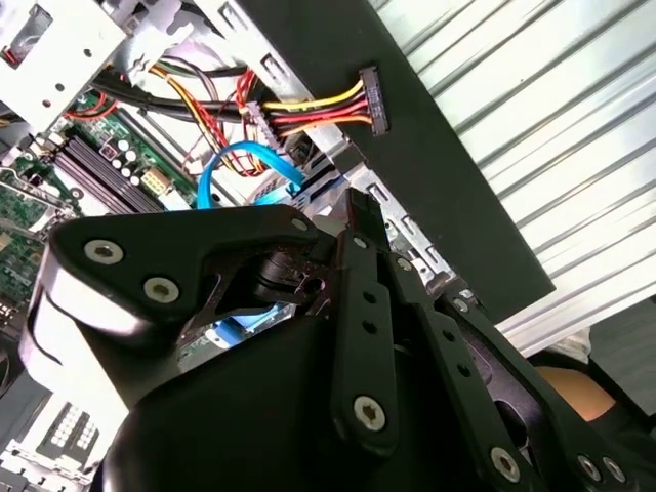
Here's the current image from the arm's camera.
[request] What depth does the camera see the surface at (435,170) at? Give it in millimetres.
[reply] Approximately 176 mm.
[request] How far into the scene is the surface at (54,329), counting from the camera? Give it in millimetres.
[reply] Approximately 72 mm.
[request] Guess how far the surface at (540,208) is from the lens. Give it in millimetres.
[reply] Approximately 384 mm.
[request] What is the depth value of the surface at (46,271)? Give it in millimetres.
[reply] Approximately 69 mm.
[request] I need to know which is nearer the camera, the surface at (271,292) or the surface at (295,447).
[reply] The surface at (295,447).
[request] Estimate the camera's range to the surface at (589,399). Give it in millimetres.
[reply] Approximately 569 mm.
